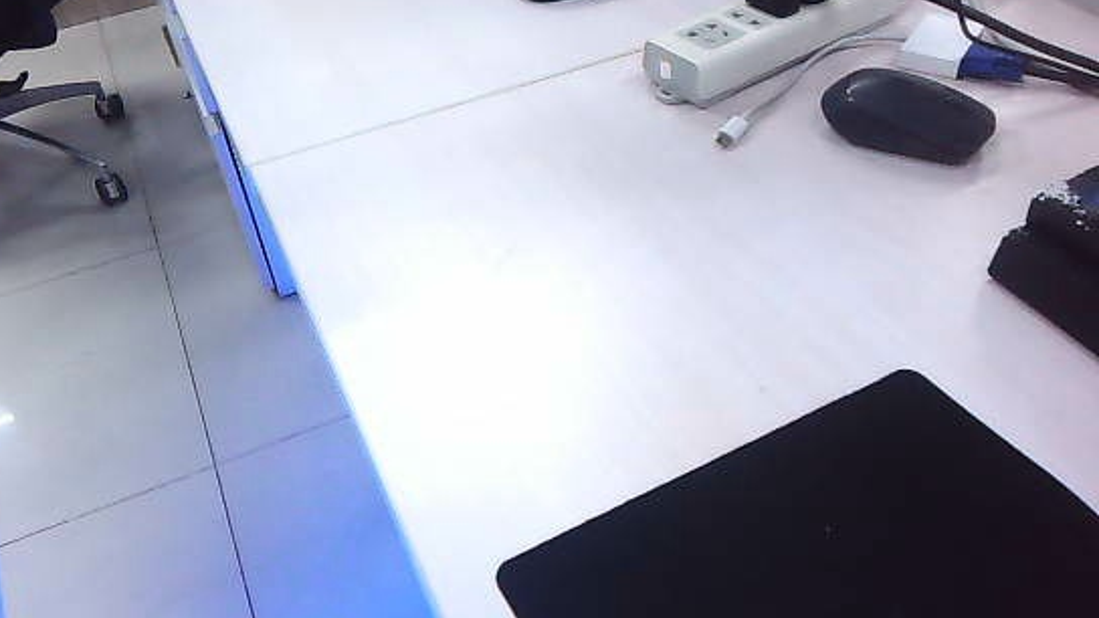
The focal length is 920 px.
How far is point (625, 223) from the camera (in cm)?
53.5
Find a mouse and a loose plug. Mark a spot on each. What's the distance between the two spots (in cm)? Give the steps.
Mouse: pixel (908, 114), depth: about 54.4 cm
Loose plug: pixel (740, 128), depth: about 58.5 cm
Gap in the image plane: about 8.6 cm
Depth gap = 58.5 - 54.4 = 4.1 cm
Total distance = sqrt(gap in the image plane^2 + depth gap^2) = sqrt(8.6^2 + 4.1^2) = 9.5 cm
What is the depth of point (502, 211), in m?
0.56
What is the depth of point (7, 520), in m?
1.40
